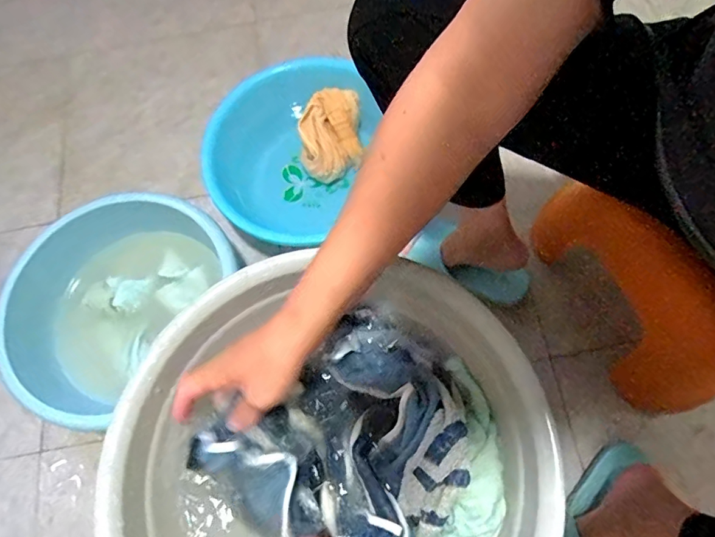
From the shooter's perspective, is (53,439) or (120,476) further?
(53,439)

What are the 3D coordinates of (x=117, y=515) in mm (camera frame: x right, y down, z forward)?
(-175, 181, 349)

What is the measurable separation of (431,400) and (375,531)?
0.372 ft

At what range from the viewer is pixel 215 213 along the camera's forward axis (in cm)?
83.3

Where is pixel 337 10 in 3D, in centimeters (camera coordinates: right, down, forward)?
(-4.5, -60.2, 110.4)

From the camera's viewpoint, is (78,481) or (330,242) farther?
(78,481)

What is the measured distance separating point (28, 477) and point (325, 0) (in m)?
1.070

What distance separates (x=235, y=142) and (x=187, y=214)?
152 mm

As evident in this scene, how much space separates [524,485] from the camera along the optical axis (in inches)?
13.56

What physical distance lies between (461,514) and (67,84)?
1002 millimetres

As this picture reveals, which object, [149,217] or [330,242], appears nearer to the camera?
[330,242]

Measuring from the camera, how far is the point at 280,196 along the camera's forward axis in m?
0.806

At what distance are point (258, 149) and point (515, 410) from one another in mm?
607

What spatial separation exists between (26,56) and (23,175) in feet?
0.901

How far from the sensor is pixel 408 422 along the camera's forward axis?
371 mm

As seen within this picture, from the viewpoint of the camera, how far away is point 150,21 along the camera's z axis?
98.4 centimetres

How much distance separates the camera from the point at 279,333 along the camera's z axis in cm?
33.8

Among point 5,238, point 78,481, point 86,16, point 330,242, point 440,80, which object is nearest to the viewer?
point 440,80

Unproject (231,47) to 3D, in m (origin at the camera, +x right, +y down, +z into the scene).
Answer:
(-0.254, -0.449, 0.973)

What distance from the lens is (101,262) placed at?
2.375 feet

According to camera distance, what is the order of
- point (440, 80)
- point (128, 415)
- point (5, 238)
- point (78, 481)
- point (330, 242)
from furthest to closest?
point (5, 238) → point (78, 481) → point (128, 415) → point (330, 242) → point (440, 80)

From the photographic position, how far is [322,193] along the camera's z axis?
0.804 metres

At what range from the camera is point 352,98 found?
803 millimetres
